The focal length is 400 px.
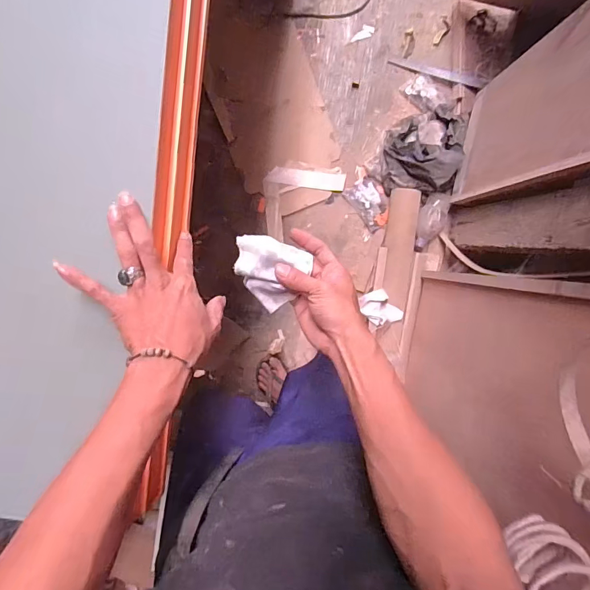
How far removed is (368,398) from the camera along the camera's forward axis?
0.417m

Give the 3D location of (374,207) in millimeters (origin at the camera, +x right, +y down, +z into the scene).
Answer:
(258, -286, 1286)

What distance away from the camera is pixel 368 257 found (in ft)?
4.345

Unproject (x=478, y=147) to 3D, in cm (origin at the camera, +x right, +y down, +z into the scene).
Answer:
(50.6, -40.7, 108.8)

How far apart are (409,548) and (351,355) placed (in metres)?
0.184

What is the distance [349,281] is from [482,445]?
45.6cm

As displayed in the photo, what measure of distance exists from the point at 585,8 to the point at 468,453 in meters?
0.853

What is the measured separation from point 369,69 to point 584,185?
31.91 inches

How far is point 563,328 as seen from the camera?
649mm

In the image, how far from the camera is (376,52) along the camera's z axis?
123.8 centimetres

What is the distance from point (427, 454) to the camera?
1.242 feet

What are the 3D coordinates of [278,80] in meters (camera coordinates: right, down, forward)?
(-0.052, -0.685, 1.260)

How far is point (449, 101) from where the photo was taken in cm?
122.8

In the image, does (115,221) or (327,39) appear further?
(327,39)

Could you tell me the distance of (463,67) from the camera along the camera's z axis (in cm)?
121.1

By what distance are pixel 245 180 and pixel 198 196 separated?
163 mm

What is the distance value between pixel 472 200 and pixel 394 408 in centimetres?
87.0

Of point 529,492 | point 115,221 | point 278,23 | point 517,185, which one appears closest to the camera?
point 115,221

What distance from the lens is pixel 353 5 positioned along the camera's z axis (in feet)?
4.027

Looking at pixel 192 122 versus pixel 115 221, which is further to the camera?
pixel 192 122

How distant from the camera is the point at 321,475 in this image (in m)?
0.499

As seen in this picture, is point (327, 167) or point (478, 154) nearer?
point (478, 154)

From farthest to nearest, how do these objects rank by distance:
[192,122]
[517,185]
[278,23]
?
[278,23], [517,185], [192,122]
